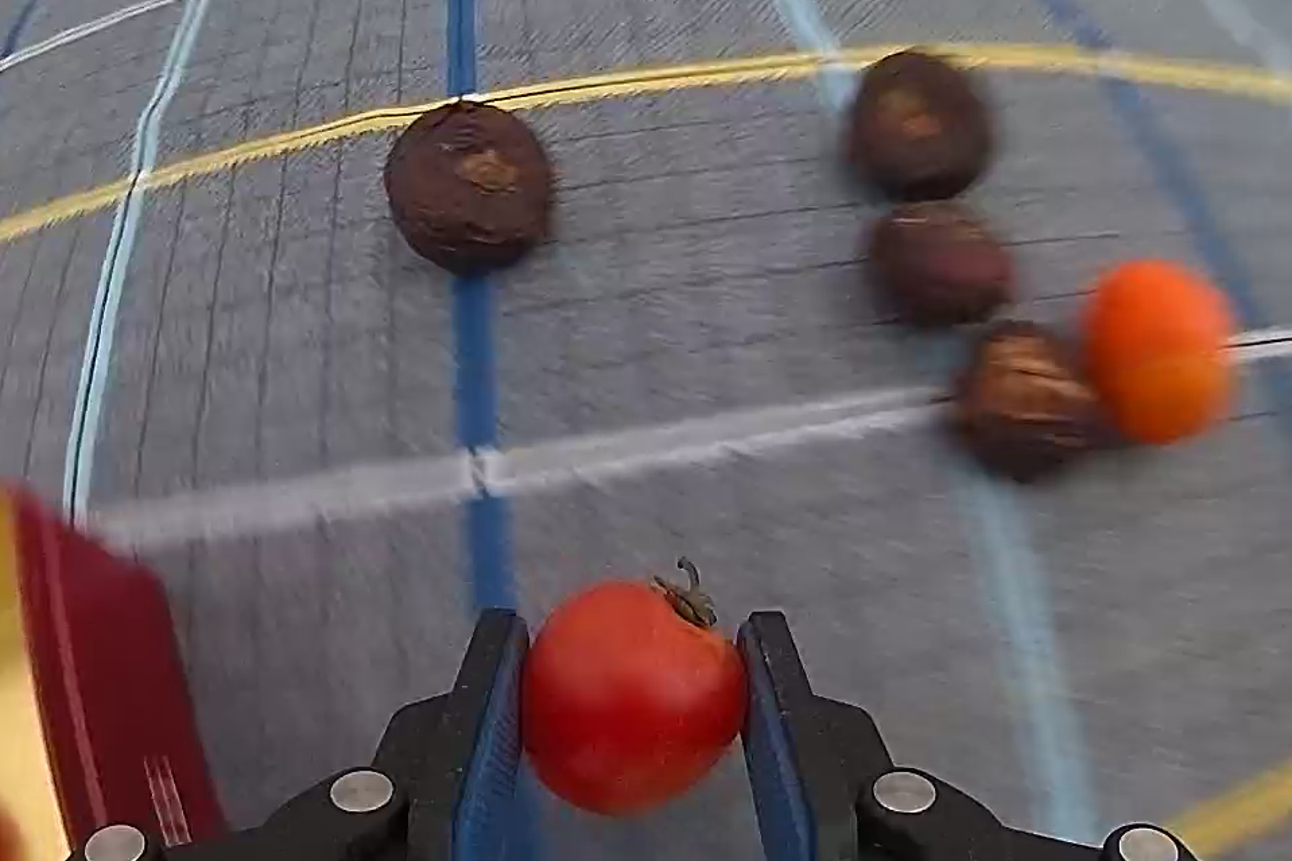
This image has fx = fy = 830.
Query: So how far away from us is the dark fruit near (462,171) in this picture?
Options: 9.6 centimeters | 5.3 centimeters | 17.1 centimeters
Result: 17.1 centimeters
Query: Is the dark fruit near (462,171)'s width bigger than 1.9 centimeters?
Options: Yes | No
Result: Yes
Query: How far from the dark fruit near (462,171) is the small red tomato near (635,687)?
Options: 29.1 centimeters | 45.7 centimeters | 18.5 centimeters | 11.8 centimeters
Result: 11.8 centimeters
